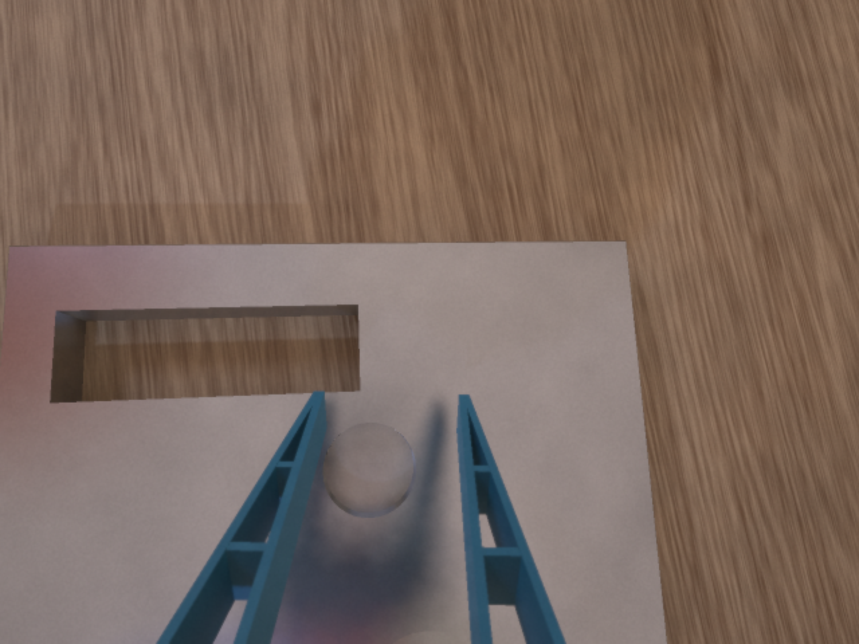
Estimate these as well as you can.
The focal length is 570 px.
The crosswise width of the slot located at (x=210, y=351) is 2.7 centimeters.
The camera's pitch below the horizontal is 79°.
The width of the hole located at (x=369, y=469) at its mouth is 2.8 centimeters.
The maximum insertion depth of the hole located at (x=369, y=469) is 1.0 centimeters.
